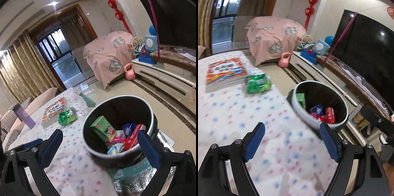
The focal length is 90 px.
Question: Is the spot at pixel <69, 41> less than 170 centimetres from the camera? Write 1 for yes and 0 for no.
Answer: 0

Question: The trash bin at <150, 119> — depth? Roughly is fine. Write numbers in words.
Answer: Nineteen centimetres.

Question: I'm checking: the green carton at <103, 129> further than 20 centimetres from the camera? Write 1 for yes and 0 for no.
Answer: 1

